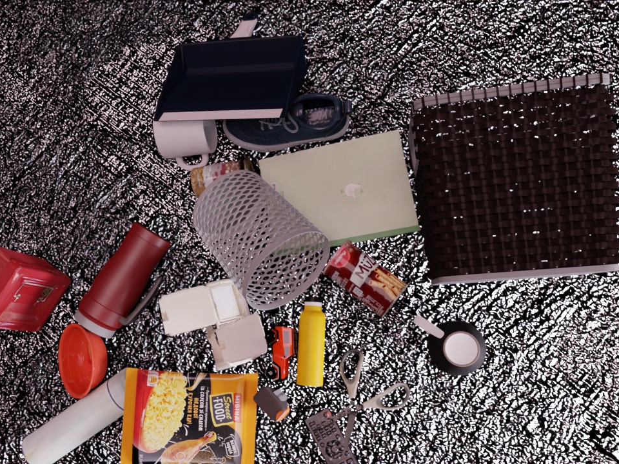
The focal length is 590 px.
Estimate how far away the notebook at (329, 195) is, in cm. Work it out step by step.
Edge pixels: (260, 175), (402, 145)
Physical size across the line of sight ≈ 25.1 cm
Size in the image = √((402 − 260)² + (175 − 145)²) = 145 px
Distance = focal length × physical size ÷ size in the image = 590 × 25.1 ÷ 145 = 102.1 cm
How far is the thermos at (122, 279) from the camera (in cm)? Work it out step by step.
Edge pixels: (156, 234), (92, 332)
Physical size across the line of sight ≈ 20.8 cm
Size in the image = √((156 − 92)² + (332 − 234)²) = 117 px
Distance = focal length × physical size ÷ size in the image = 590 × 20.8 ÷ 117 = 104.9 cm
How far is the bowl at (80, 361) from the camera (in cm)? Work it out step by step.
Edge pixels: (78, 323), (78, 399)
Physical size across the line of sight ≈ 13.4 cm
Size in the image = 399 − 323 = 76 px
Distance = focal length × physical size ÷ size in the image = 590 × 13.4 ÷ 76 = 104.0 cm
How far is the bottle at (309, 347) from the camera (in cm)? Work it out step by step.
Edge pixels: (314, 297), (310, 387)
Physical size across the line of sight ≈ 14.9 cm
Size in the image = √((314 − 310)² + (387 − 297)²) = 90 px
Distance = focal length × physical size ÷ size in the image = 590 × 14.9 ÷ 90 = 97.7 cm
